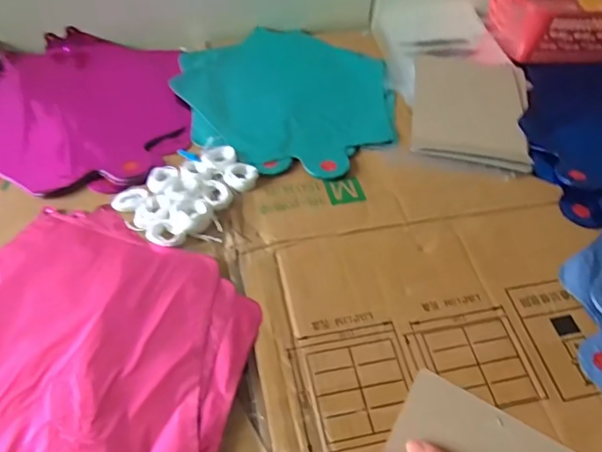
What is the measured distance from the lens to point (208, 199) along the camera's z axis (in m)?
0.441

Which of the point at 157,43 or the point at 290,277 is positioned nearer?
the point at 290,277

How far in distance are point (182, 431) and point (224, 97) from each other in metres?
0.352

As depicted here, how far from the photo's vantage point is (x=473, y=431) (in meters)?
0.341

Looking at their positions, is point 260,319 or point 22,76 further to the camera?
point 22,76

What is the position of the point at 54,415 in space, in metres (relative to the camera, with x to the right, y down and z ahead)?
(-0.160, 0.123, 0.325)

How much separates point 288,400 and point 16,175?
329mm

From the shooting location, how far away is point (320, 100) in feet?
1.803

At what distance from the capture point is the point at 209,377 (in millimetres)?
349

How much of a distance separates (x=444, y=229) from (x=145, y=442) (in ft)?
0.942

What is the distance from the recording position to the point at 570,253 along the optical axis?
42.8 cm

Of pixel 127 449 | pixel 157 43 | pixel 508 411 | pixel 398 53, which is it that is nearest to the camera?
pixel 127 449

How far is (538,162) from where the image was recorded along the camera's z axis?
0.497 meters

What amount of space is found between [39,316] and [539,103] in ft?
1.841

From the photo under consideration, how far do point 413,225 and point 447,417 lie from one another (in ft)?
0.531

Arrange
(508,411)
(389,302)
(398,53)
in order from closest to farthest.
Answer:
(508,411) → (389,302) → (398,53)

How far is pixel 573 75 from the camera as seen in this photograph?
2.106 feet

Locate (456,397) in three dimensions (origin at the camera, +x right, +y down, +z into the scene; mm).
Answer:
(108, 119, 353)

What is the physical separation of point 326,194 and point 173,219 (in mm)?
138

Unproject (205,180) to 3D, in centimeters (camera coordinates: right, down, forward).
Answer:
(-8.6, -4.1, 45.4)

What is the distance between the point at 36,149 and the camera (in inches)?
19.17

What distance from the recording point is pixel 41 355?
349mm

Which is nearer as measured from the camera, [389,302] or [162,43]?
[389,302]
